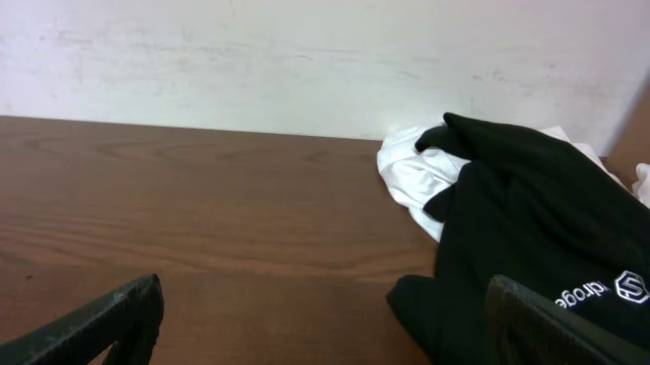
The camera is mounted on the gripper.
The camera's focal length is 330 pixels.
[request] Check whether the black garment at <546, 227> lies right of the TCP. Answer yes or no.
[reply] Yes
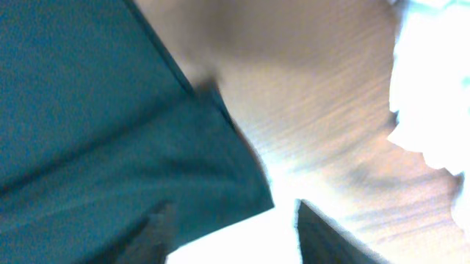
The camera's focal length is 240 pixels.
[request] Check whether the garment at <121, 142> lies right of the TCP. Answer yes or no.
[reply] No
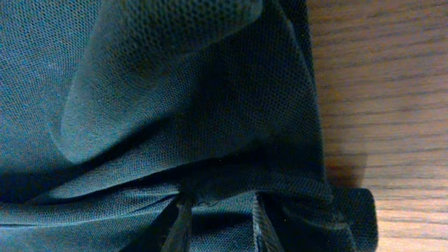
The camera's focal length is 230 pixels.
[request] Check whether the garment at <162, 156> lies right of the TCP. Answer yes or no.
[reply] No
